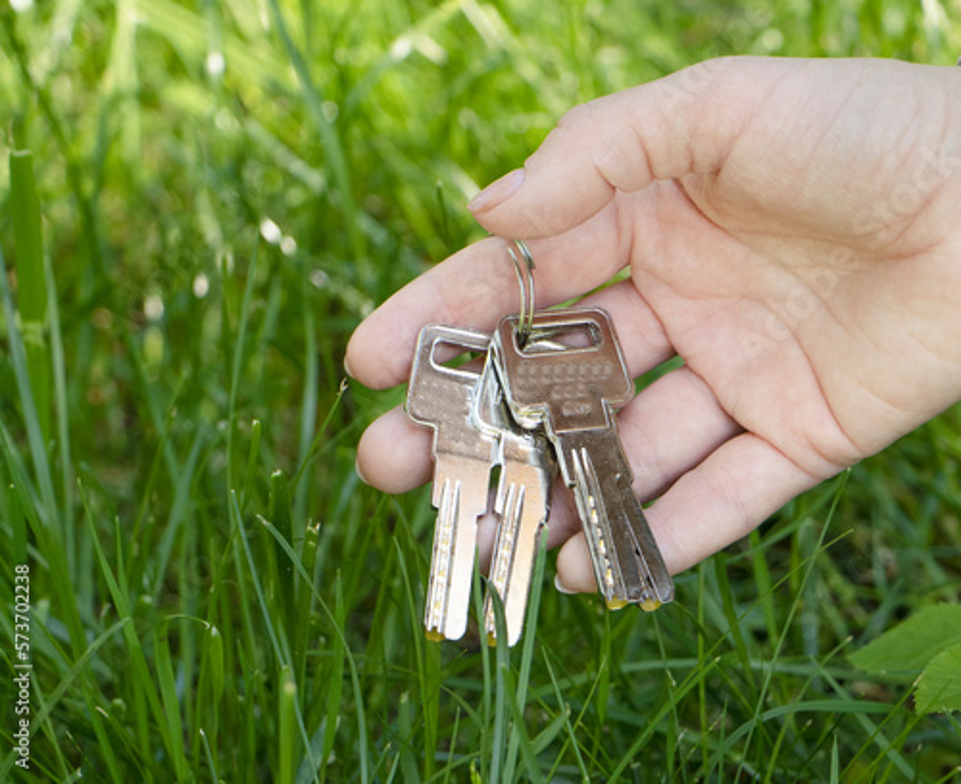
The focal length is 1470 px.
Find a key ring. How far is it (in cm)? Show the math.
Pixel: (525, 289)
Endpoints: (521, 241), (525, 343)
Span in pixels = sqrt((525 - 521)^2 + (343 - 241)^2) = 102 px
Actual span ≈ 2.0 cm
Depth = focal length * actual span / span in pixels = 1470 * 2.0 / 102 = 28.8 cm
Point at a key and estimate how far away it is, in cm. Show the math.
Pixel: (450, 471)
Endpoints: (446, 329), (454, 637)
Span in pixels = sqrt((454 - 446)^2 + (637 - 329)^2) = 308 px
Actual span ≈ 5.9 cm
Depth = focal length * actual span / span in pixels = 1470 * 5.9 / 308 = 28.2 cm
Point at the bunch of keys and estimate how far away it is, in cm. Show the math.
Pixel: (527, 444)
Endpoints: (516, 241), (519, 637)
Span in pixels = sqrt((519 - 516)^2 + (637 - 241)^2) = 396 px
Actual span ≈ 7.7 cm
Depth = focal length * actual span / span in pixels = 1470 * 7.7 / 396 = 28.6 cm
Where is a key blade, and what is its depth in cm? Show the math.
Pixel: (517, 537)
Endpoints: (508, 644), (533, 452)
Span in pixels = sqrt((533 - 508)^2 + (644 - 452)^2) = 194 px
Actual span ≈ 3.7 cm
Depth = focal length * actual span / span in pixels = 1470 * 3.7 / 194 = 28.0 cm
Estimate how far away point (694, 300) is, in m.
0.301
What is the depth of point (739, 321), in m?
0.299
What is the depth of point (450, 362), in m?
0.296
